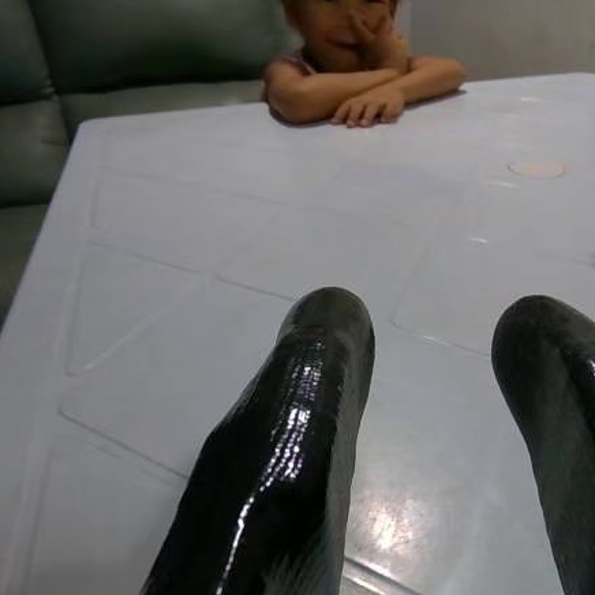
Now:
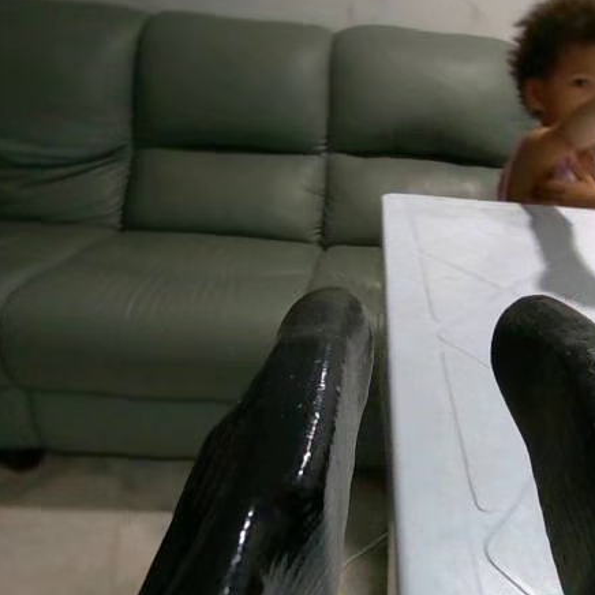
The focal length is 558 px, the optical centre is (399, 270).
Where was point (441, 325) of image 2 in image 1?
[100, 230]
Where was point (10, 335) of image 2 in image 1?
out of view
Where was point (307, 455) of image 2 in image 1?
on the gripper
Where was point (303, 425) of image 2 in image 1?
on the gripper
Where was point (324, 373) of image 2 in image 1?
on the gripper
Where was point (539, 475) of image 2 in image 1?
on the gripper
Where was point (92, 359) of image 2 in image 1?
out of view
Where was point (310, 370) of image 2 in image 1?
on the gripper
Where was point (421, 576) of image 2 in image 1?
out of view
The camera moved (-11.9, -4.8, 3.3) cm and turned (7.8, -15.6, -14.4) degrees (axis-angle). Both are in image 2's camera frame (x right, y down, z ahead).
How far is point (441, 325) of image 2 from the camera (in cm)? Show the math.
Match in image 1: (100, 230)
Lens distortion: small
With the camera's turn undone = (100, 230) rotated by (-7.8, 15.6, 14.4) degrees = (282, 258)
Shift in x = 282 − 441 = -159 px
Pixels from centre = 282 − 399 = -117 px
Depth = (focal length × move right − pixels from centre × move ahead) ÷ shift = (558 × (-11.9) − (-117) × 3.3) ÷ (-159) = (-6640.2 − (-386.1)) ÷ (-159) = -6254.1 ÷ (-159) = 39.3 cm
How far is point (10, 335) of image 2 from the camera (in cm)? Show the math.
Match in image 1: out of view, so can't triangulate
Estimated depth ≈ 86.7 cm
